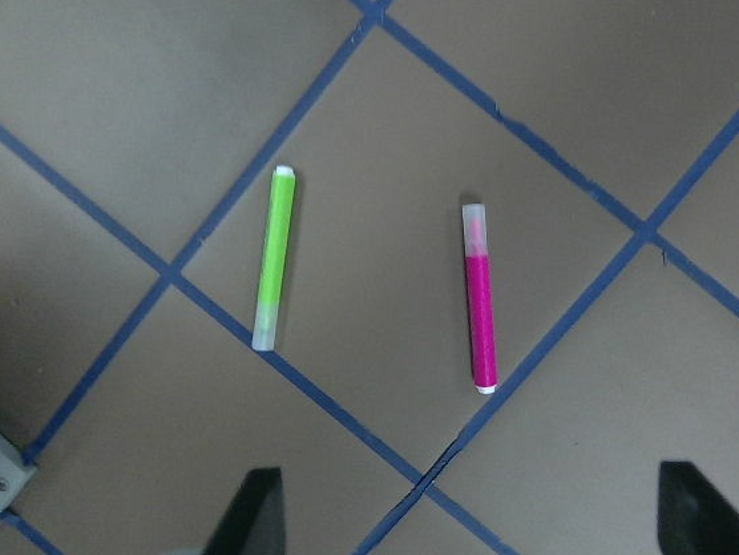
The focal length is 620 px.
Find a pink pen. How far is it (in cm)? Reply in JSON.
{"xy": [479, 290], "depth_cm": 42.2}
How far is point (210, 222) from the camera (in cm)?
44.7
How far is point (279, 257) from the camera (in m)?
0.433
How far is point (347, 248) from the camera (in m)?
0.439
